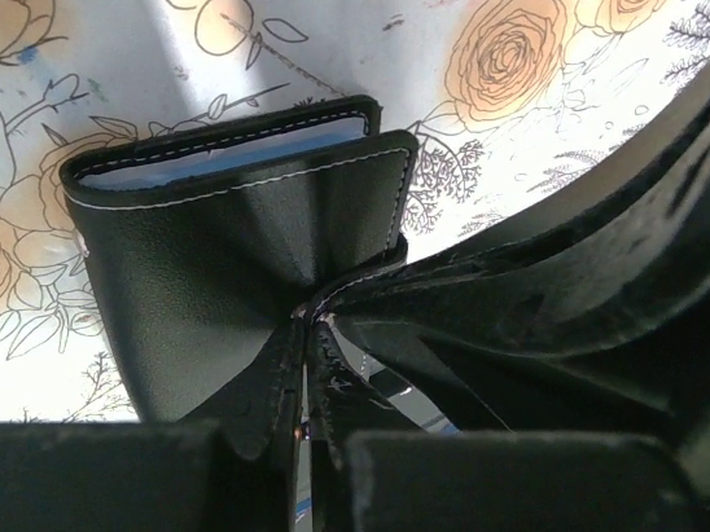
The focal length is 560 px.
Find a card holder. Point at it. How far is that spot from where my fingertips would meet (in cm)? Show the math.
Where the fingertips would meet: pixel (301, 330), depth ≈ 14.9 cm
Card holder: pixel (236, 211), depth ≈ 12.0 cm
Forward = object depth - fingertip depth = 12.0 - 14.9 = -2.9 cm
Right of the fingertips ≈ -1.4 cm
Down from the fingertips ≈ -2.9 cm
Straight-line distance = √(forward² + right² + down²) = √((-2.9)² + (-1.4)² + (-2.9)²) = 4.3 cm
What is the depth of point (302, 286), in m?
0.142
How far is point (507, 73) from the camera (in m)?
0.147
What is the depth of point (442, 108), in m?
0.146
